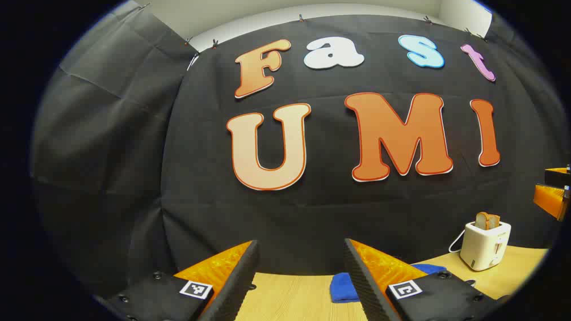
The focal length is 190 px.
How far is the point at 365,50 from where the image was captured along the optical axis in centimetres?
55.8

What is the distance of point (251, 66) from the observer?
0.70m

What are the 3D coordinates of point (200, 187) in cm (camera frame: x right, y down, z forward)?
(-33.7, 11.7, 65.1)

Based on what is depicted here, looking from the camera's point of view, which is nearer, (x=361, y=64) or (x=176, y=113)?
(x=361, y=64)

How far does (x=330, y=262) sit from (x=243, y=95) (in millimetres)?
794

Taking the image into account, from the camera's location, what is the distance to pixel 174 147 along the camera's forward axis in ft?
2.26

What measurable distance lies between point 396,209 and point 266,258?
498 mm

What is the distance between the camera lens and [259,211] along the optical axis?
60.0 centimetres

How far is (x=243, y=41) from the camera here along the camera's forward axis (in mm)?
741

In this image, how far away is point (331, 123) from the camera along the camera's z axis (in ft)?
1.86

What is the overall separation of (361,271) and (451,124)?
683 mm

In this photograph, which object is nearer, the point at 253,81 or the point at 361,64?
the point at 361,64

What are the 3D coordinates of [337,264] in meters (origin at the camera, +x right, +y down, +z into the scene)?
(0.176, 0.416, 0.522)

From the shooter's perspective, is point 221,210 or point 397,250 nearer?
point 397,250

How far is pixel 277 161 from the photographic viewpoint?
607 mm

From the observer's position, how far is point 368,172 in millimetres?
511

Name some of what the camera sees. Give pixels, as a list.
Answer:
- table (286, 316)

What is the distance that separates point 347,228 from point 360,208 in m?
0.09
